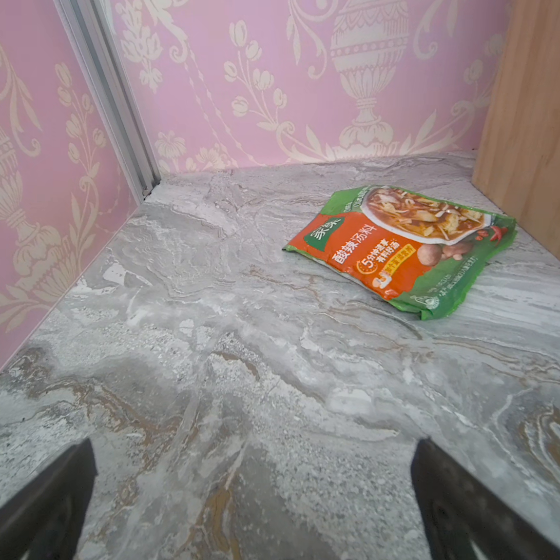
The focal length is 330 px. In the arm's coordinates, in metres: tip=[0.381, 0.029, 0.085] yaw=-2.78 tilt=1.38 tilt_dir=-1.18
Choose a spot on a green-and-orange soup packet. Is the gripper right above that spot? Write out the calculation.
Green-and-orange soup packet: at (400, 247)
Spot straight below the gripper: (275, 548)
Gap right in the image ~ 0.108 m
Gap up in the image ~ 0.161 m
Image right, in the arm's axes = (cos(yaw), sin(yaw)) = (cos(-2.78), sin(-2.78)) = (-0.935, -0.354)
Image up, in the arm's axes = (-sin(yaw), cos(yaw)) = (0.354, -0.935)
Move = gap right * image right + gap up * image up = 0.108 * (-0.935, -0.354) + 0.161 * (0.354, -0.935) = (-0.044, -0.189) m
New position = tip + move = (0.381, 0.029) + (-0.044, -0.189) = (0.337, -0.160) m
Length of the move = sqrt((-0.044)**2 + (-0.189)**2) = 0.194 m
Lined up (within 0.02 m)? 0.194 >= 0.02, so no
